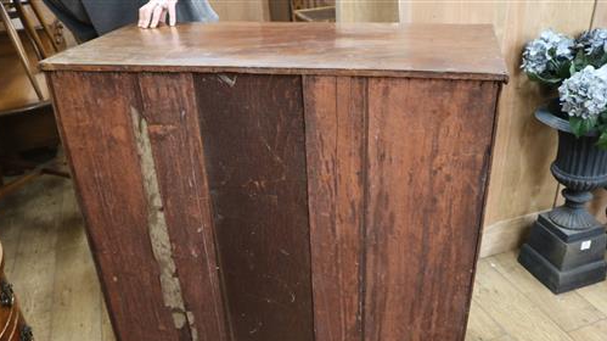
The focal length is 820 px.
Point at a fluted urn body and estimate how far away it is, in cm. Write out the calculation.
Location: (575, 172)
Edges: (552, 107), (584, 228)
Apparent span = √((584 − 552)² + (228 − 107)²) = 125 px
True span ≈ 43.7 cm
Distance from the camera = focal length × true span / apparent span = 820 × 43.7 / 125 = 286.7 cm
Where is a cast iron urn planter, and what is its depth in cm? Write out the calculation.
Location: (569, 224)
Edges: (557, 105), (565, 290)
Apparent span = √((565 − 557)² + (290 − 105)²) = 185 px
True span ≈ 67.8 cm
Distance from the camera = focal length × true span / apparent span = 820 × 67.8 / 185 = 300.5 cm
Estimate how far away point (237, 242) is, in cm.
219.3
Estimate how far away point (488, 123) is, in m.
1.894
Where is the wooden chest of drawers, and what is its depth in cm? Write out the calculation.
Location: (285, 199)
Edges: (62, 129), (475, 257)
Apparent span = √((475 − 62)² + (257 − 129)²) = 432 px
True span ≈ 111.5 cm
Distance from the camera = focal length × true span / apparent span = 820 × 111.5 / 432 = 211.6 cm
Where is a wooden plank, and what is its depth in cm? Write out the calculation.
Location: (294, 51)
Edges: (46, 59), (499, 55)
Apparent span = √((499 − 46)² + (59 − 55)²) = 453 px
True span ≈ 113.8 cm
Distance from the camera = focal length × true span / apparent span = 820 × 113.8 / 453 = 206.0 cm
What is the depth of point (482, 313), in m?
2.932
